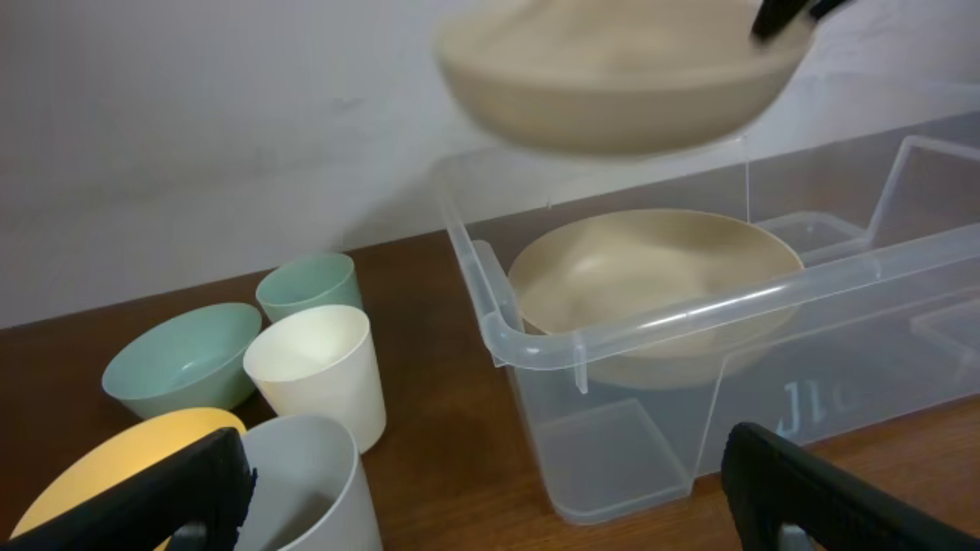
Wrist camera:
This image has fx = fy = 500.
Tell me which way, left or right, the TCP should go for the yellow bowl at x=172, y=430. Left, no doubt.
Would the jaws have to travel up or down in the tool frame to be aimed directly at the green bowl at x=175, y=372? In gripper coordinates, pointing straight at the green bowl at x=175, y=372 requires the gripper to move down.
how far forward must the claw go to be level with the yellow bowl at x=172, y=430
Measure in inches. 6.6 inches in the pointing direction.
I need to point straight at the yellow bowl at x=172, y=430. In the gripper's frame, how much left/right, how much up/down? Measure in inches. It's 8.0 inches to the left and 6.1 inches down.
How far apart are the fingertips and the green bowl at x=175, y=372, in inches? About 17.3 inches.
